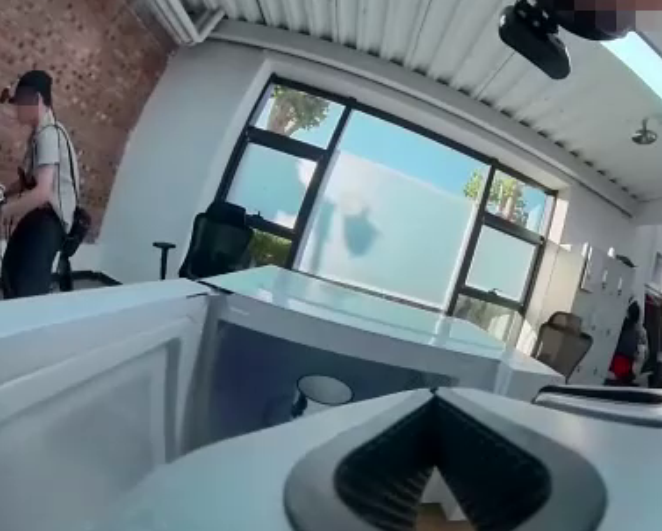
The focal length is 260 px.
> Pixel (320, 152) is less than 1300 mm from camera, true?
no
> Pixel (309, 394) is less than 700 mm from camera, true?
yes
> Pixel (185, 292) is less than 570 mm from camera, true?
yes
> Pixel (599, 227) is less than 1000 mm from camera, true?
no
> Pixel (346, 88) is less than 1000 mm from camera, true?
no
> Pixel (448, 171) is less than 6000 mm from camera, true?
yes
